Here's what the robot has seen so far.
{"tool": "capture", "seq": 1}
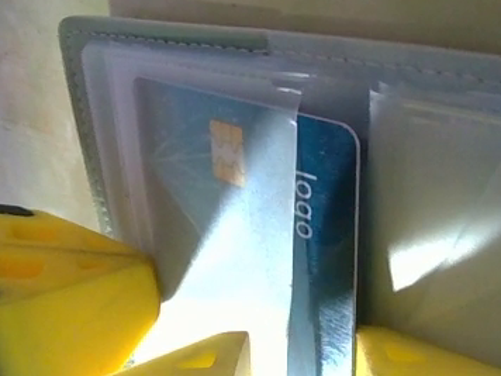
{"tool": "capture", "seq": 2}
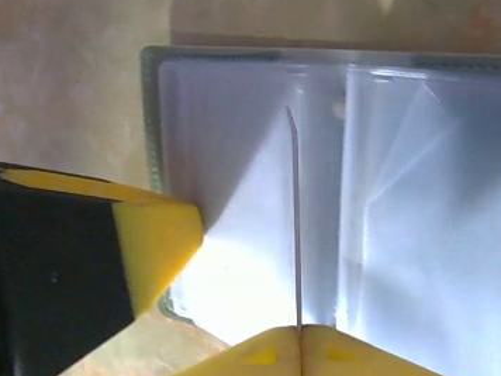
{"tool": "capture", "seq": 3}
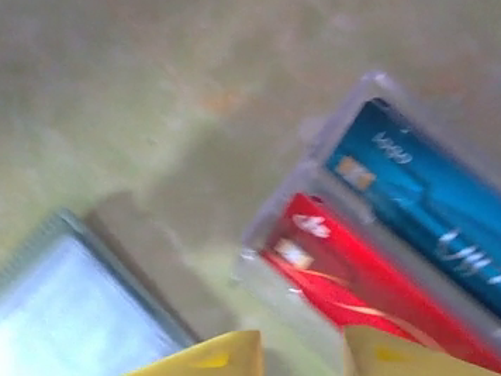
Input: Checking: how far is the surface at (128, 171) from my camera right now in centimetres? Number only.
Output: 23.1
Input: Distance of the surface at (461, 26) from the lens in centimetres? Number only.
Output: 20.9
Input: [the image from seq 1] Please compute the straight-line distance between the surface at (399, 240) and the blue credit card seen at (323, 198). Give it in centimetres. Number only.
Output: 1.3
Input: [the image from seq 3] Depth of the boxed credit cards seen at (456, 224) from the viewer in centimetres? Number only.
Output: 15.4
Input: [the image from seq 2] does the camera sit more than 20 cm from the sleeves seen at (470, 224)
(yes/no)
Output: no
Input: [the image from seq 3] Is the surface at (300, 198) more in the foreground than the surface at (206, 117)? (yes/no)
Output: yes
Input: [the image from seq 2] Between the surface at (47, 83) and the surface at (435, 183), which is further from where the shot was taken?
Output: surface at (47, 83)
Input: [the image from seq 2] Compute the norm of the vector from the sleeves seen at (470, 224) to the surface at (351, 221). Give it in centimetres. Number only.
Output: 3.4
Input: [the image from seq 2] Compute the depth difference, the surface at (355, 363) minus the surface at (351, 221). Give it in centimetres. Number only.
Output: -7.6
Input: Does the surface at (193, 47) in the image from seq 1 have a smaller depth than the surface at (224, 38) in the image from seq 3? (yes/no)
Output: yes
